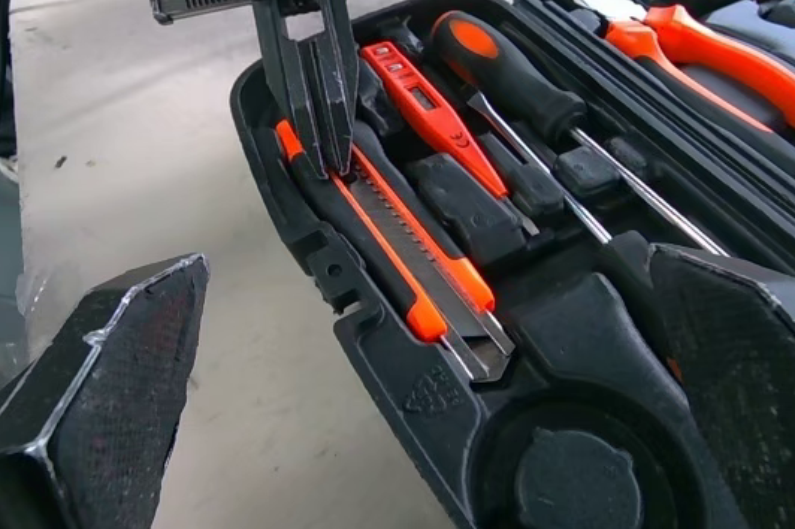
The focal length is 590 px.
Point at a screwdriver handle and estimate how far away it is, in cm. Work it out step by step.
Position in the image: (474, 50)
Edges: (487, 96), (522, 54)
Size in pixels = √((522 − 487)² + (96 − 54)²) = 55 px
Physical size ≈ 2.1 cm
Distance = focal length × physical size / size in pixels = 590 × 2.1 / 55 = 22.5 cm
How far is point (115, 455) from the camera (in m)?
0.067
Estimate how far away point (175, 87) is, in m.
0.296
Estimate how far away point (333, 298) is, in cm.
17.6
